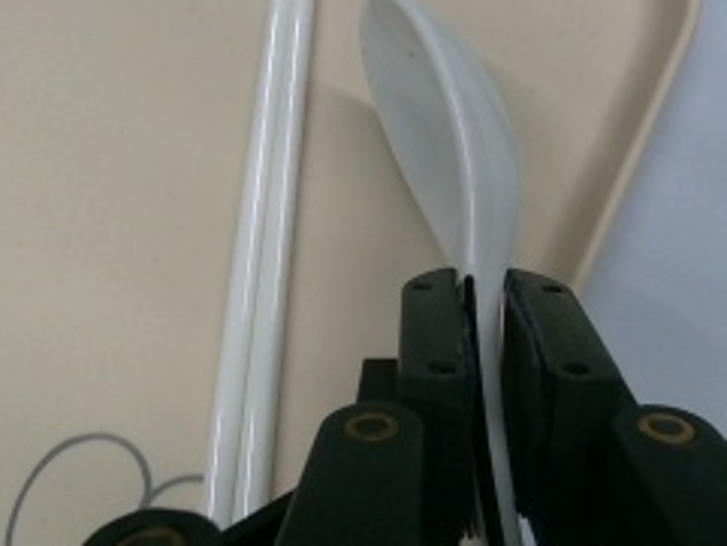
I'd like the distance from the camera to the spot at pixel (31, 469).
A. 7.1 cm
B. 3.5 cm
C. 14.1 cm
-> C
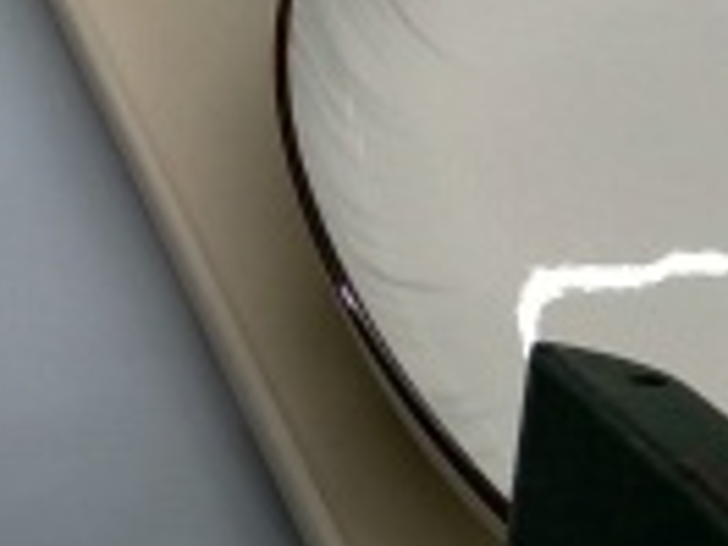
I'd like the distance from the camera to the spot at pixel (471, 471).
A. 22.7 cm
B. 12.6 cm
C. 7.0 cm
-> B
